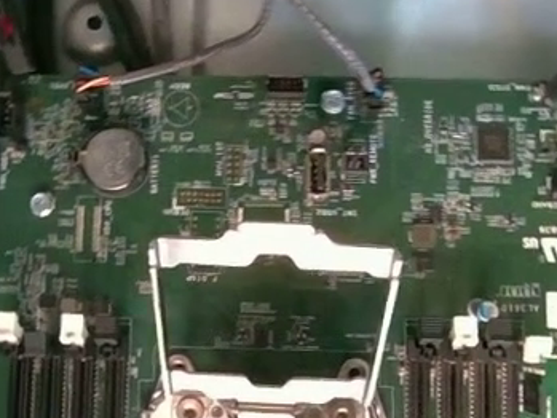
- What's the straight distance from point column 0, row 329 over to the green motherboard at column 219, row 155? Roughly is fine. If it isn't there, say "unknown".
- around 3 in
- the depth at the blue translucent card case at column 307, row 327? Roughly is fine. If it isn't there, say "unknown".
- unknown
- How far is point column 265, row 94 from where the picture was taken? Roughly is fine.
- around 8 in
- Depth estimate for point column 56, row 362, please. Roughly is fine.
- around 7 in
